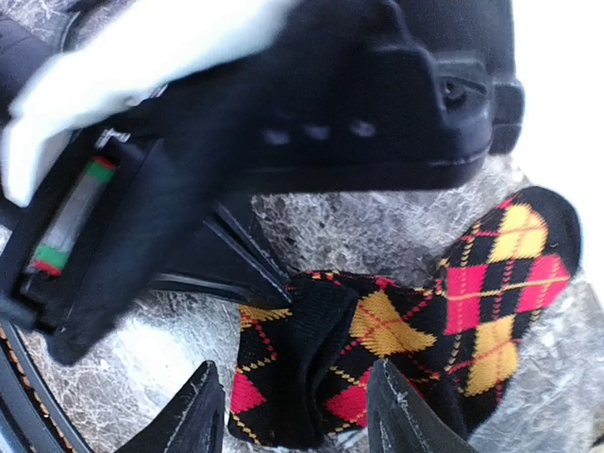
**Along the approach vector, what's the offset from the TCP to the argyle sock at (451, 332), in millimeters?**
Approximately 32 millimeters

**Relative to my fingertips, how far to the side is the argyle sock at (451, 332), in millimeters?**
Right 69 millimeters

